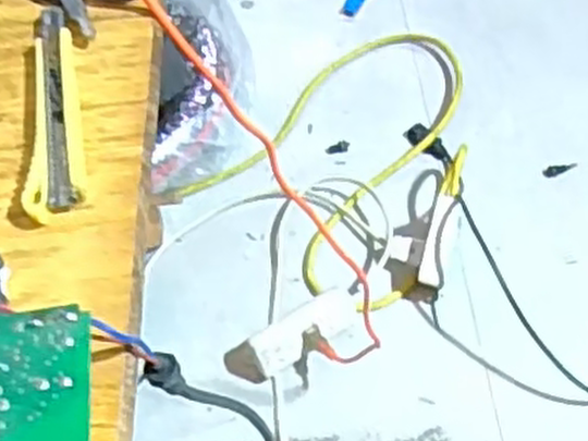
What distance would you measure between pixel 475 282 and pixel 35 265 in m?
0.652

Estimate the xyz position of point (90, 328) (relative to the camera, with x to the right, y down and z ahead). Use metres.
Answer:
(-0.071, 0.038, 0.312)

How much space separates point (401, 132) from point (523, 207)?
0.180m

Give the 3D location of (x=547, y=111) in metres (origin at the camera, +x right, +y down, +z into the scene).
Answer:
(0.317, -0.136, 1.063)

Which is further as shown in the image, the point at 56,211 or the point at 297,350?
the point at 297,350

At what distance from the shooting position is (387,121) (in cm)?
108.5

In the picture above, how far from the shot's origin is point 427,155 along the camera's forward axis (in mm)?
1052

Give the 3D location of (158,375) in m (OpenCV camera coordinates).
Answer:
(-0.054, 0.062, 0.353)

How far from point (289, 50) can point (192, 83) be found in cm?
18.6

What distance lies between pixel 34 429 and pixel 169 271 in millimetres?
678

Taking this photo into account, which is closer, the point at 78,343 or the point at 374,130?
the point at 78,343

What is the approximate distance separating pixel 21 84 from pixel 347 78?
2.468 feet

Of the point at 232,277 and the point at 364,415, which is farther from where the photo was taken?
the point at 232,277

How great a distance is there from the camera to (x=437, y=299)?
94.1 cm

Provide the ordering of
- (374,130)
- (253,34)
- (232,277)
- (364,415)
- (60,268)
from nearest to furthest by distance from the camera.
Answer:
(60,268) < (364,415) < (232,277) < (374,130) < (253,34)

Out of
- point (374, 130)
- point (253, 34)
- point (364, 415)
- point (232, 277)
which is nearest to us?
point (364, 415)

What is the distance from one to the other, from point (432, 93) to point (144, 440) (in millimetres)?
551

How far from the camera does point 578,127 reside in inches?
41.06

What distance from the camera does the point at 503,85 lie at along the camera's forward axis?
1.093 m

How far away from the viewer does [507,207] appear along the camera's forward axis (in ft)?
3.300

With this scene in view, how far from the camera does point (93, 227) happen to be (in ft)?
1.215

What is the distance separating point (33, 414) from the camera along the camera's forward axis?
0.963 feet

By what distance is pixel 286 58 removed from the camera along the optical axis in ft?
3.833
